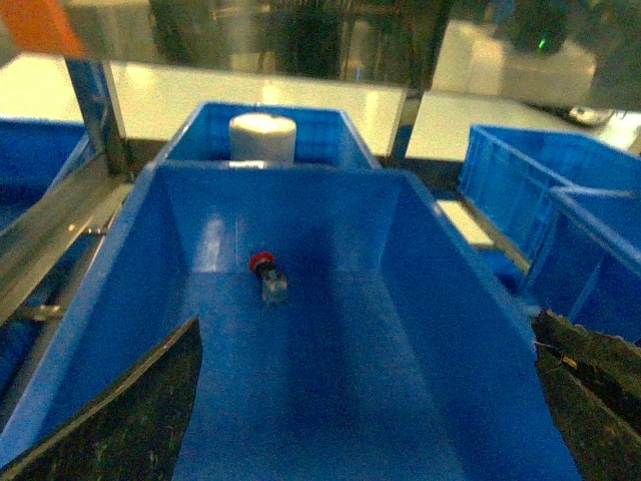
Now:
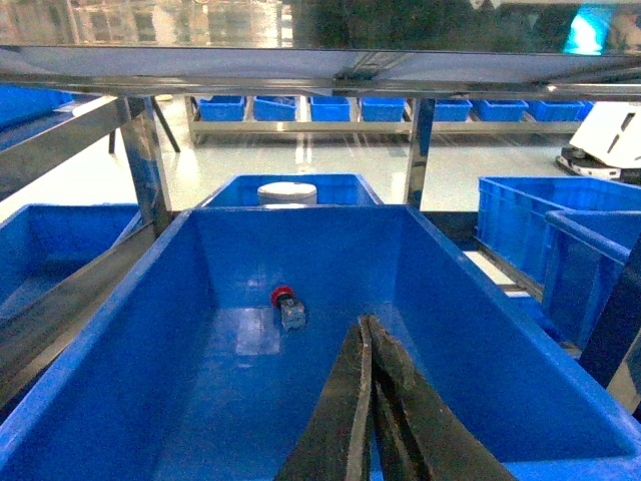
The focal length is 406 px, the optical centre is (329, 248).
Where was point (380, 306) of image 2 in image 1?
[365, 274]
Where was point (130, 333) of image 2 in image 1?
[97, 355]
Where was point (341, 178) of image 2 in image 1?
[323, 115]
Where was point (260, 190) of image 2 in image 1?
[232, 125]
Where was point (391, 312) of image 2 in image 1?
[377, 284]
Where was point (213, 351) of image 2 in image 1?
hidden
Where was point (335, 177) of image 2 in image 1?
[316, 113]
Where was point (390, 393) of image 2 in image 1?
on the gripper
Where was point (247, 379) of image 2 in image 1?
[227, 365]
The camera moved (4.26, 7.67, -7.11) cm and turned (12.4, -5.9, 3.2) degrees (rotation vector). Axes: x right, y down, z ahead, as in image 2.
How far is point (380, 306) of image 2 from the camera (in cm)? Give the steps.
Same point in image 1: (365, 274)
Lens distortion: small
With the camera's turn undone = (365, 274) rotated by (-12.4, 5.9, -3.2) degrees = (414, 363)
Shift in y = 363 - 306 = 57 px
Pixels from centre = 363 - 248 = 115 px
Depth = (focal length * move down - pixels from centre * move ahead) / shift = (406 * 7.67 - 115 * (-7.11)) / 57 = (3114.02 - (-817.65)) / 57 = 3931.67 / 57 = 69.0 cm
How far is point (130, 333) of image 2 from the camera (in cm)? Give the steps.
Same point in image 1: (97, 355)
Lens distortion: small
With the camera's turn undone = (97, 355) rotated by (-12.4, 5.9, -3.2) degrees = (141, 460)
Shift in y = 460 - 333 = 127 px
Pixels from centre = 460 - 248 = 212 px
Depth = (focal length * move down - pixels from centre * move ahead) / shift = (406 * 7.67 - 212 * (-7.11)) / 127 = (3114.02 - (-1507.32)) / 127 = 4621.34 / 127 = 36.4 cm
